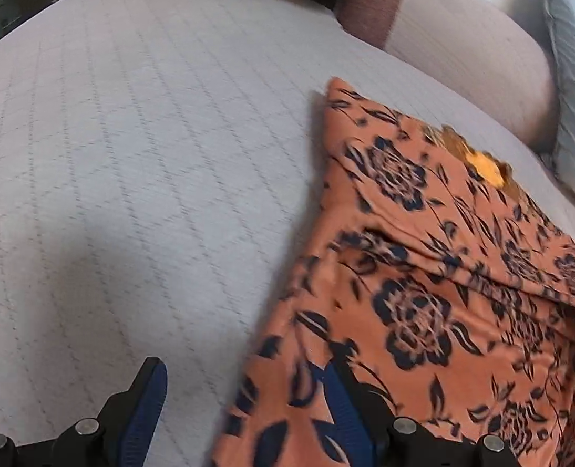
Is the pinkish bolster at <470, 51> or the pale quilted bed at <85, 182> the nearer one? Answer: the pale quilted bed
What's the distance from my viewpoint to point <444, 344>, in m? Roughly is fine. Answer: about 0.20 metres
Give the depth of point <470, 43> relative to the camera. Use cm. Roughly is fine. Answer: about 44 centimetres
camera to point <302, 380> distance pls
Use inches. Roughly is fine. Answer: about 6 inches
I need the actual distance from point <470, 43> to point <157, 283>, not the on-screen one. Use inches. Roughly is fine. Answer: about 24 inches
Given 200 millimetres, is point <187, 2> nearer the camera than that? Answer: no
